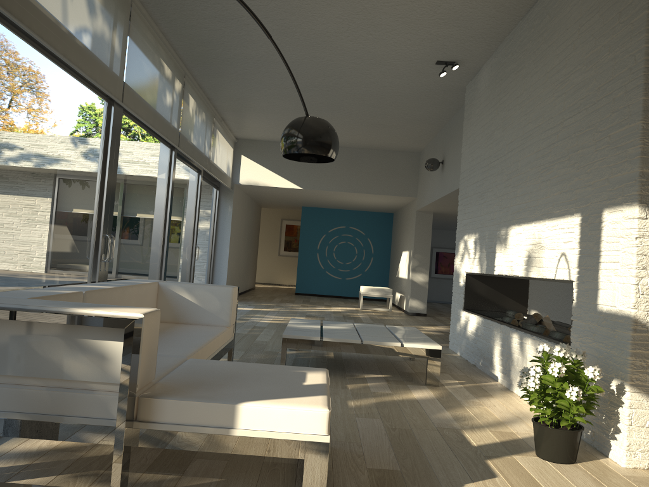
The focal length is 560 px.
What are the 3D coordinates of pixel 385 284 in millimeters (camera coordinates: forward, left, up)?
(13884, -1511, -1189)

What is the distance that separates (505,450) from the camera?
2.85 m

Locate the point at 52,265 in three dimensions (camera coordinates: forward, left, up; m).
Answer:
(3.89, 1.89, -0.20)

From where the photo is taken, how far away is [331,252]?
13908mm

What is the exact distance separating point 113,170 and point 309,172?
19.7ft

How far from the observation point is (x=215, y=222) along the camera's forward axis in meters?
10.4

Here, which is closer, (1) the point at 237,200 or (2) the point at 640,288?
(2) the point at 640,288

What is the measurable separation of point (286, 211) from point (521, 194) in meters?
13.7

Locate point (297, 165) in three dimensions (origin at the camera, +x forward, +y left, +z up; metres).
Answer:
(10.54, 0.51, 1.32)

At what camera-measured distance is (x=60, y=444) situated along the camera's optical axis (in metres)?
2.46

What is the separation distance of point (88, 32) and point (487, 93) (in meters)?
3.70

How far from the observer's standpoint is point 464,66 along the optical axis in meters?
5.94

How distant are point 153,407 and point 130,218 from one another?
12.2 feet

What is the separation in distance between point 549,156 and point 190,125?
15.3 feet

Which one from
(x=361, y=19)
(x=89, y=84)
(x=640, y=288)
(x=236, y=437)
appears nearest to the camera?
(x=236, y=437)

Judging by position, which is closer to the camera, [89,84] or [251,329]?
[89,84]

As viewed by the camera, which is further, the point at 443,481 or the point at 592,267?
the point at 592,267

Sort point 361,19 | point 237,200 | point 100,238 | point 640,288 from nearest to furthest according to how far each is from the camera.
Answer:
point 640,288 < point 100,238 < point 361,19 < point 237,200

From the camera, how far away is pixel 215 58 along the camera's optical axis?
6288 mm

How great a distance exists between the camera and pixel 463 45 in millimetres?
5395

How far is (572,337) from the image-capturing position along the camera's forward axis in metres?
3.36

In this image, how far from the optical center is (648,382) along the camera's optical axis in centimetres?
274

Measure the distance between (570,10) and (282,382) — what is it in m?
3.15
